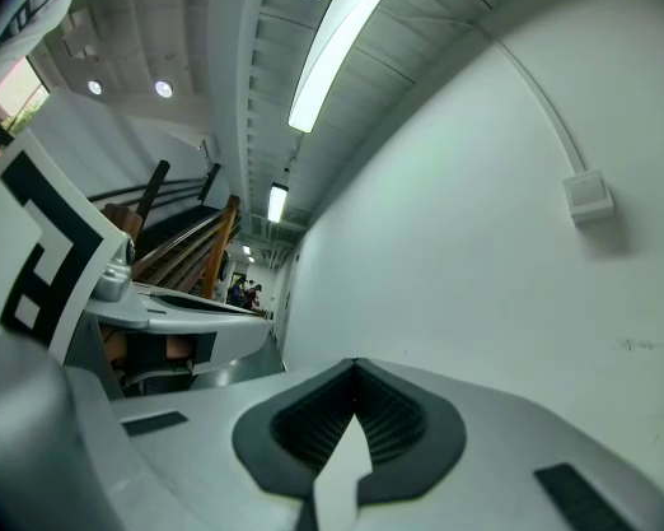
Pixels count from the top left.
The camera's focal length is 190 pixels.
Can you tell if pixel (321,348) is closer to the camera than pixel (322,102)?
No.
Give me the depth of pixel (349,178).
Approximately 182 centimetres.
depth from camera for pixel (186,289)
Approximately 199 centimetres.
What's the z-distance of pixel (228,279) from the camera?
Approximately 411 centimetres.
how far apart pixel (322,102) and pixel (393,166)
Approximately 62 centimetres.
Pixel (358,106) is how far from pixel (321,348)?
Approximately 194 centimetres.
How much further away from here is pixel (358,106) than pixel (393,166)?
Approximately 30 centimetres.
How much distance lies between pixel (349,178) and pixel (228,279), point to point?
Approximately 359 centimetres.
